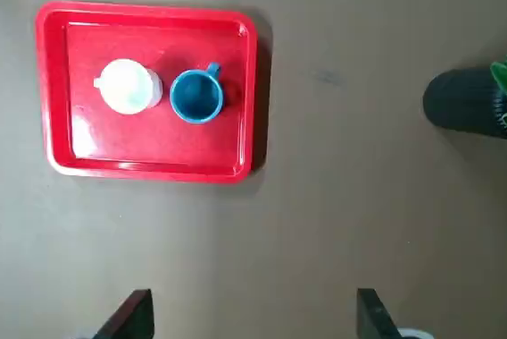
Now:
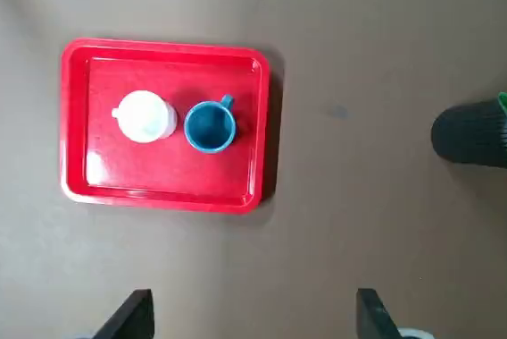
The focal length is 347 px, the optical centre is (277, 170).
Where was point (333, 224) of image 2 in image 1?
[323, 192]
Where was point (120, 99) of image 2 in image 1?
[101, 68]
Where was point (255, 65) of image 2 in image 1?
[242, 30]
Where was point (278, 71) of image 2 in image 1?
[266, 35]
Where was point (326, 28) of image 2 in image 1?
out of view
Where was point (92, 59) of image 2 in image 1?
[68, 24]
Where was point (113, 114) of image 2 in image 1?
[95, 85]
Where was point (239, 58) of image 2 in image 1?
[225, 22]
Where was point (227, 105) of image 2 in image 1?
[213, 73]
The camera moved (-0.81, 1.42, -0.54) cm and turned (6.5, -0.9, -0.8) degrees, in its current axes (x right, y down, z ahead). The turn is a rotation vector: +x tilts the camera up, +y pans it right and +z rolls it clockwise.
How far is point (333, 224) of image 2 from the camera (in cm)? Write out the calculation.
Match in image 1: (323, 192)
Lens distortion: small
With the camera's turn undone = (323, 192) rotated by (-6.5, 0.9, 0.8) degrees = (329, 233)
Shift in y = 233 - 224 = 9 px, too small to triangulate
Depth ≈ 59.4 cm
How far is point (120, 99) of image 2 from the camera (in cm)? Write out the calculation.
Match in image 1: (101, 68)
Lens distortion: small
With the camera's turn undone = (101, 68) rotated by (-6.5, 0.9, 0.8) degrees = (113, 108)
Shift in y = 108 - 99 = 9 px, too small to triangulate
Depth ≈ 57.8 cm
